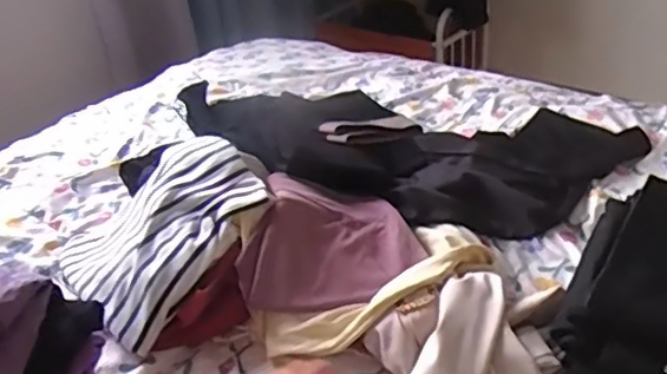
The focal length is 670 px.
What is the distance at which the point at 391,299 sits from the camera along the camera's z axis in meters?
0.73

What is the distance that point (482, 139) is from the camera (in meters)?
1.07

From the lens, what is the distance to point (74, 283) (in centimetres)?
84.4

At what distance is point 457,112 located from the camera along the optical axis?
122.3 centimetres

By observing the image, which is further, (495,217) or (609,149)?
(609,149)

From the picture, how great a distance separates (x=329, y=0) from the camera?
2.55m

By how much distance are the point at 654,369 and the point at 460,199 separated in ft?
1.25

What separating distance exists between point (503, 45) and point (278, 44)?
1.00 m

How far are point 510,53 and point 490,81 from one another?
1.08 metres

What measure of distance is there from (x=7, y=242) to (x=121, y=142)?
32.3 centimetres

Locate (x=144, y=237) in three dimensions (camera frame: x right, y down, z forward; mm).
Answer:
(-232, 62, 815)

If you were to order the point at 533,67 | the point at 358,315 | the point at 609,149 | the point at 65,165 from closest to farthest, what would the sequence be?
the point at 358,315, the point at 609,149, the point at 65,165, the point at 533,67

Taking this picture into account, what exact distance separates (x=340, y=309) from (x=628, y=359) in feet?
0.98

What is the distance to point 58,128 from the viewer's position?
135.0 centimetres

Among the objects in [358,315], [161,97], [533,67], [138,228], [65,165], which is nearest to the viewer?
[358,315]

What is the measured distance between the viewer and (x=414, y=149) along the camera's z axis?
41.37 inches

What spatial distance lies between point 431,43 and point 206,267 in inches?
64.51

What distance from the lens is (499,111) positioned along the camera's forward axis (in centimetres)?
120.1

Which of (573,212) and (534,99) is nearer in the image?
(573,212)

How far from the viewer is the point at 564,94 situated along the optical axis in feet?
4.10

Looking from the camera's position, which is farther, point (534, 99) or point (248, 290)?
point (534, 99)

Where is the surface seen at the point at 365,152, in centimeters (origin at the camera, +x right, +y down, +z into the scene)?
(4.9, -5.4, 103.9)

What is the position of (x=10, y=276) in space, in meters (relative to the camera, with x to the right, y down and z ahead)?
(-0.323, 0.089, 0.658)
